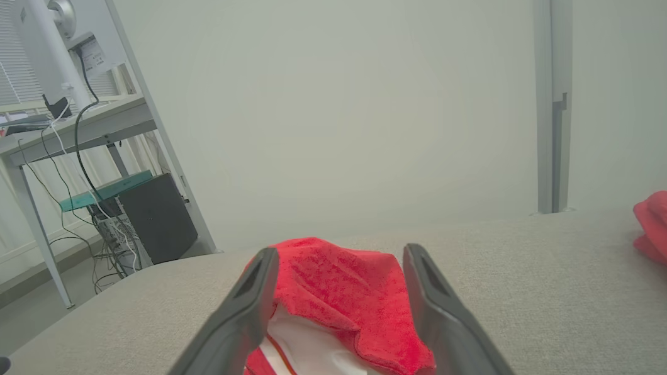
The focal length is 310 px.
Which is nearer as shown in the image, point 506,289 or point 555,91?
point 506,289

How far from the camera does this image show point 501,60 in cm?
67.1

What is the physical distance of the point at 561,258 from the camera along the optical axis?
13.13 inches

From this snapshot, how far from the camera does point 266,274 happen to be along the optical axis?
0.292 ft

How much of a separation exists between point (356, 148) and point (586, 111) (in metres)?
0.499

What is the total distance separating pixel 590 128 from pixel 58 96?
159.1 cm

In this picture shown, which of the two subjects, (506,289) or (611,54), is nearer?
(506,289)

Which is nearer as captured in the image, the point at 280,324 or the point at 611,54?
the point at 280,324

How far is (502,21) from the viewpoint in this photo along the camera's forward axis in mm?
651

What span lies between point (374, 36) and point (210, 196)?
64.6 centimetres

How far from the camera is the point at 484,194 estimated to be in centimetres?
75.8

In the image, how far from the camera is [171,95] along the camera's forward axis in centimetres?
89.9

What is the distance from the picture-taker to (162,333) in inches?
14.75

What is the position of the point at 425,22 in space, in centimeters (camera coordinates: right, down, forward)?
(19.0, -34.0, 68.8)

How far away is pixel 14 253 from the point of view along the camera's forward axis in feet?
6.968

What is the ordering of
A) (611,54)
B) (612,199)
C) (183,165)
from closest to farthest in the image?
(611,54) → (612,199) → (183,165)

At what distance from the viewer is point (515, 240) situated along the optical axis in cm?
40.0

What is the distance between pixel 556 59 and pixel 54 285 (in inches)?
112.07

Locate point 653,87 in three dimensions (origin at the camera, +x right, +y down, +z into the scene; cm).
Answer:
(63.3, -20.0, 60.9)

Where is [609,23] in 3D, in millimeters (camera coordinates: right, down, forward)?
(524, -313, 602)

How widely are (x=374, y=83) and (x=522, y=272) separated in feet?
1.802

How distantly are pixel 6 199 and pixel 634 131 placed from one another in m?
3.324

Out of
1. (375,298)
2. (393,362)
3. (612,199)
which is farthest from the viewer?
(612,199)
